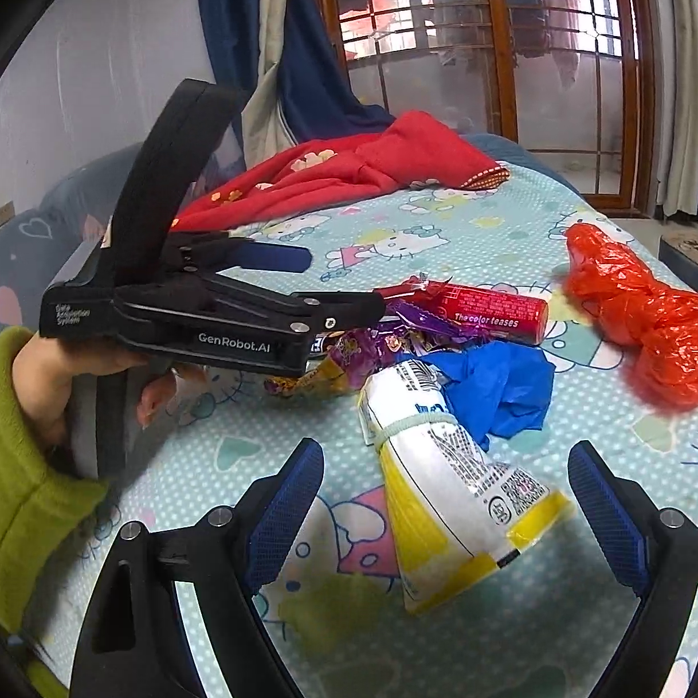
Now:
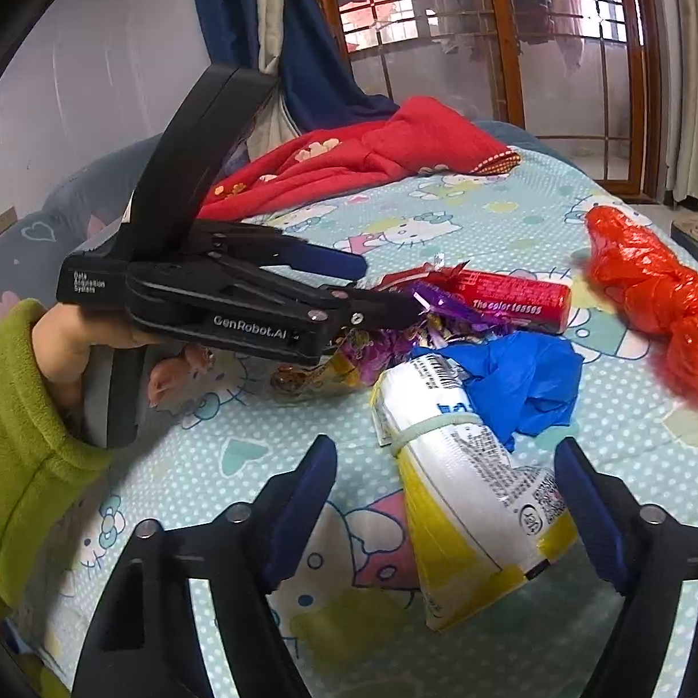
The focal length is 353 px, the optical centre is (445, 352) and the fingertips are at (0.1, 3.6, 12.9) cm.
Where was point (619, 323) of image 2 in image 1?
[594, 335]
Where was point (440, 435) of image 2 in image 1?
[417, 432]
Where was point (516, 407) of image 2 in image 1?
[490, 410]
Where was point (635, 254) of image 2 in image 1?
[611, 270]
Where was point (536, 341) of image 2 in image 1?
[511, 350]
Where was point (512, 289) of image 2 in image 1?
[491, 303]
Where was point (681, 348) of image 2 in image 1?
[650, 358]
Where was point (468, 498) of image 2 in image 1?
[443, 490]
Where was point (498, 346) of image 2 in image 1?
[476, 355]
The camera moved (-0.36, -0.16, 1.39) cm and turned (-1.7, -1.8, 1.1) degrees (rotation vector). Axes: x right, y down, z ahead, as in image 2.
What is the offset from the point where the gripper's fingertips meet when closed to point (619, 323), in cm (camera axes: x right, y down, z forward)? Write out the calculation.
In image 1: (594, 335)
Lens distortion: too large to triangulate
Depth ≈ 19.9 cm
Right of the camera ≈ 10.7 cm
Down from the camera ≈ -1.8 cm
Offset = (right, down, depth) − fingertips = (10.7, -1.8, 19.9) − (0.1, 3.6, 12.9) = (10.6, -5.4, 7.0) cm
Between the fingers? no
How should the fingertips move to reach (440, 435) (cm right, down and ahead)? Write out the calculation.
In image 1: (417, 432)
Lens distortion: small
With the camera's turn undone = (417, 432) rotated by (1.7, 1.8, -1.1) degrees = (430, 421)
Parallax in y = 421 − 435 = -14 px
Pixels from centre = 421 − 352 = 69 px
Depth = (focal length × move down − pixels from centre × move ahead) / parallax = (353 × (-0.16) − 69 × 1.39) / (-14) = (-56.48 − 95.91) / (-14) = -152.39 / (-14) = 10.9 cm
Right of the camera = (x − centre x) × depth / focal length = (440 − 445) × 10.9 / 353 = -0.2 cm
Down from the camera = (y − centre y) × depth / focal length = (435 − 352) × 10.9 / 353 = 2.6 cm
Offset = (right, down, depth) − fingertips = (-0.2, 2.6, 10.9) − (0.1, 3.6, 12.9) = (-0.3, -1.0, -2.0) cm
Between the fingers? maybe
